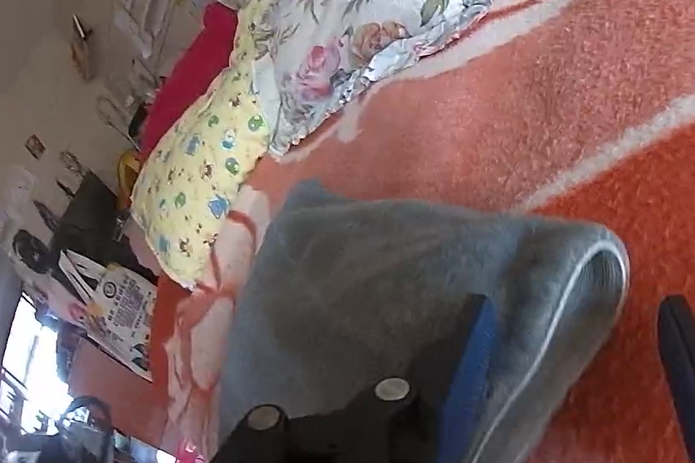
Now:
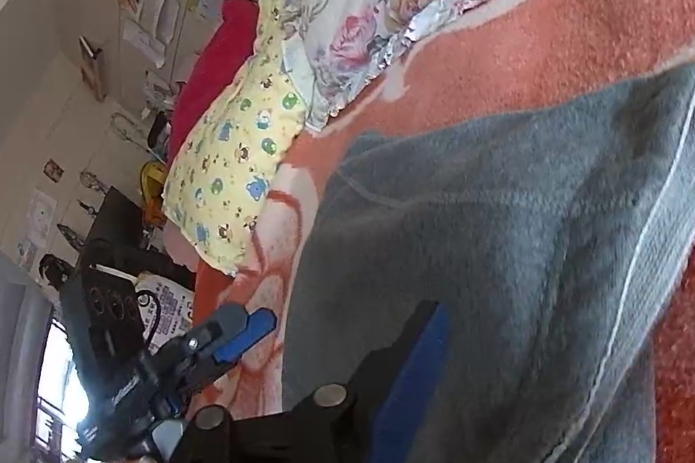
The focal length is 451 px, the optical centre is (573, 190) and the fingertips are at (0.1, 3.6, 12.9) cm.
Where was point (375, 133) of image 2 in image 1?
[315, 185]
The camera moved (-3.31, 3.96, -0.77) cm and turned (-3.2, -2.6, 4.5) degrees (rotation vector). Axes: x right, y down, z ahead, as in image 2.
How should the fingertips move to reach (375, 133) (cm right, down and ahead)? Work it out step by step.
Same point in image 1: (315, 185)
Lens distortion: too large to triangulate
Depth by eye: about 33.1 cm
Right of the camera: about -15.7 cm
Down from the camera: about -4.5 cm
Offset = (right, down, depth) - fingertips = (-15.7, -4.5, 33.1) - (0.1, 3.6, 12.9) = (-15.8, -8.1, 20.2) cm
Is that point where the fingertips would close? no
